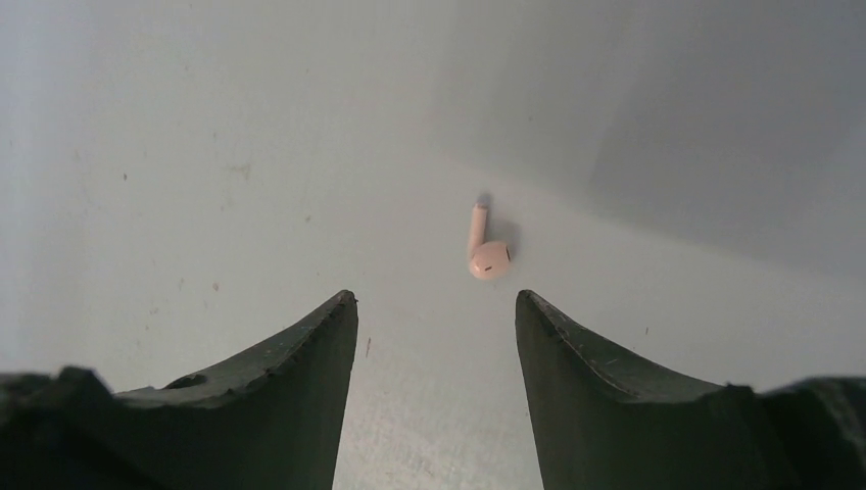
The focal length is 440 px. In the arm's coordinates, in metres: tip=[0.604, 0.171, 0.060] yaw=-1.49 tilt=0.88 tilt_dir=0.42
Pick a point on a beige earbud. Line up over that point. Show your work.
Beige earbud: at (488, 254)
Going straight down, the gripper lands at: (475, 279)
Gap right in the image ≈ 0.006 m
Gap up in the image ≈ 0.012 m
Image right, in the arm's axes = (cos(yaw), sin(yaw)) = (cos(-1.49), sin(-1.49)) = (0.081, -0.997)
Image up, in the arm's axes = (-sin(yaw), cos(yaw)) = (0.997, 0.081)
Move = gap right · image right + gap up · image up = 0.006 · (0.081, -0.997) + 0.012 · (0.997, 0.081) = (0.012, -0.005) m
New position = tip + move = (0.604, 0.171) + (0.012, -0.005) = (0.616, 0.166) m
Length of the move = √(0.012² + (-0.005)²) = 0.013 m
Lined up before moving (within 0.02 m)? 0.013 < 0.02, so yes
